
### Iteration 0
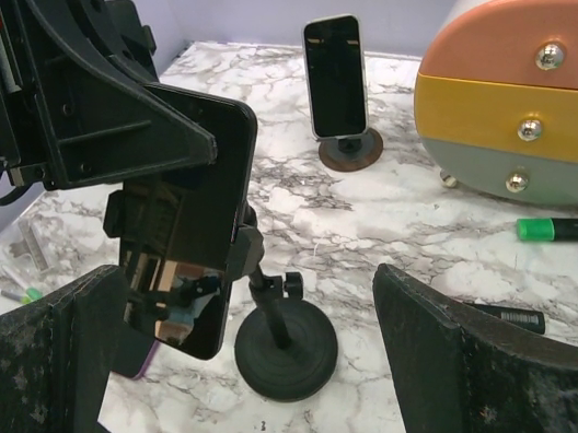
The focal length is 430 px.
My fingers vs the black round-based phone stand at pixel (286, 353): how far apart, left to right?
Right by 3.0 cm
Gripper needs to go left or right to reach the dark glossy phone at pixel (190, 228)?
Left

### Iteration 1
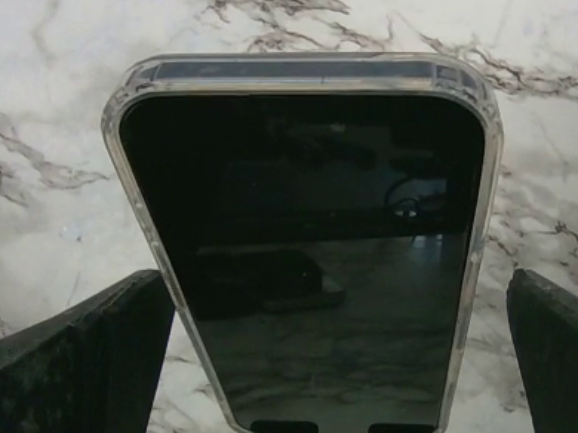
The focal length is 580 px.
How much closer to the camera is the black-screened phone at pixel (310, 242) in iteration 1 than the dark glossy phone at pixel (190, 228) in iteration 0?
9.1 cm
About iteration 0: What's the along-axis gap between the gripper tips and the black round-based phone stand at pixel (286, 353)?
10.6 cm
